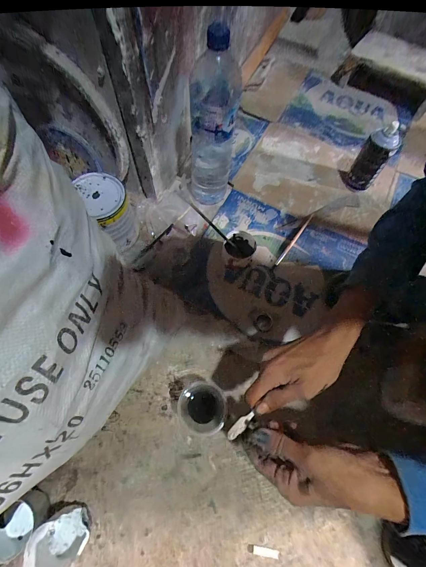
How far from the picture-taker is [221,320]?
20.46 inches

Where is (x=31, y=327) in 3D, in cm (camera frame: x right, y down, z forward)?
(-14.4, 3.5, 21.0)

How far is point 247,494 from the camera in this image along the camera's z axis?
1.368 feet

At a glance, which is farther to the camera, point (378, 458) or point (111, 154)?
point (111, 154)

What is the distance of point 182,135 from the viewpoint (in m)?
0.621

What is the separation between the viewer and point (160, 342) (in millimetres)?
419

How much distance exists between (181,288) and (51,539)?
430 mm

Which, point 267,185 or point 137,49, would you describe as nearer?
point 137,49

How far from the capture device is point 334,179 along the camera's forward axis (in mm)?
722

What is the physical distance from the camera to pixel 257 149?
0.743 m

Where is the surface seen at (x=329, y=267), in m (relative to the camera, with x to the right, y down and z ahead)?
(0.256, -0.036, 0.583)

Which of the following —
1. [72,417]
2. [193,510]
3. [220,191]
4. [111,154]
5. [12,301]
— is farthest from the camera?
[220,191]

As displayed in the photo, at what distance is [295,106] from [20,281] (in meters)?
0.977

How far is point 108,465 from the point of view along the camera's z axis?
427 mm

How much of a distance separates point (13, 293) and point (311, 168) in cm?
75.5

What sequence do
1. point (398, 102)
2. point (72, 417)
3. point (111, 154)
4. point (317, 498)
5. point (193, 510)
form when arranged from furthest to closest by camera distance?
point (398, 102)
point (111, 154)
point (193, 510)
point (72, 417)
point (317, 498)

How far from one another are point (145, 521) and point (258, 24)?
143.7cm

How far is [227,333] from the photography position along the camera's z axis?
507 mm

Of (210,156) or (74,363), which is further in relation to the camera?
(210,156)

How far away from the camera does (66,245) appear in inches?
9.41

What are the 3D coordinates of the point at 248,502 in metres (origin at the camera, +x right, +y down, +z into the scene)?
(0.055, 0.341, 0.412)

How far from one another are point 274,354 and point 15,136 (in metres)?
0.335

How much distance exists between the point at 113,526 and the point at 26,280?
0.415 m
